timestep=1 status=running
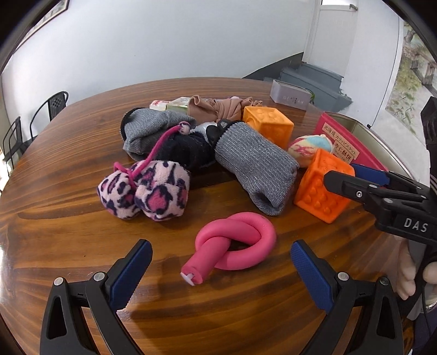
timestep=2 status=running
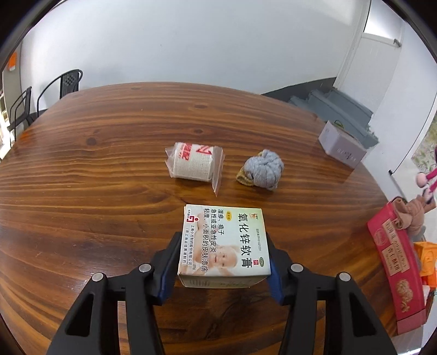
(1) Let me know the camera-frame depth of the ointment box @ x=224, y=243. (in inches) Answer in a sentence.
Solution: The ointment box @ x=224, y=243 sits 3.6 inches from the camera.
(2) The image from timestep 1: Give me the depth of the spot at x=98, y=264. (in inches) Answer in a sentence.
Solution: Relative to the camera, the spot at x=98, y=264 sits at a depth of 4.3 inches.
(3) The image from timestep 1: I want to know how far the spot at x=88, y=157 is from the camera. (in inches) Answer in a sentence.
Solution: The depth of the spot at x=88, y=157 is 7.8 inches.
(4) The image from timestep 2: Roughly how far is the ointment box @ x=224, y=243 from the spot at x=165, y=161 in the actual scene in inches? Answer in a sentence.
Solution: Going straight from the ointment box @ x=224, y=243 to the spot at x=165, y=161 covers 5.4 inches.
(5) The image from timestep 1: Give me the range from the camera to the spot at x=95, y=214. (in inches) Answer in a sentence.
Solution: Looking through the camera, the spot at x=95, y=214 is about 5.5 inches away.
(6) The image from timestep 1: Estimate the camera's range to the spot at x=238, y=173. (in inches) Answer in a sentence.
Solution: From where the picture was taken, the spot at x=238, y=173 is about 6.4 inches away.
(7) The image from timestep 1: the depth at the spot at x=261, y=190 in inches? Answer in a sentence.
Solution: The spot at x=261, y=190 appears at a camera distance of 5.8 inches.
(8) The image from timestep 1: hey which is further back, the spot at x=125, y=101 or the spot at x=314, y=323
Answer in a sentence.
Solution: Seen from the camera, of the spot at x=125, y=101 and the spot at x=314, y=323 the further one is the spot at x=125, y=101.
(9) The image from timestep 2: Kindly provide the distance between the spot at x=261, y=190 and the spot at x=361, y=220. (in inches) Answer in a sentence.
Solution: As the crow flies, the spot at x=261, y=190 to the spot at x=361, y=220 is 7.4 inches.
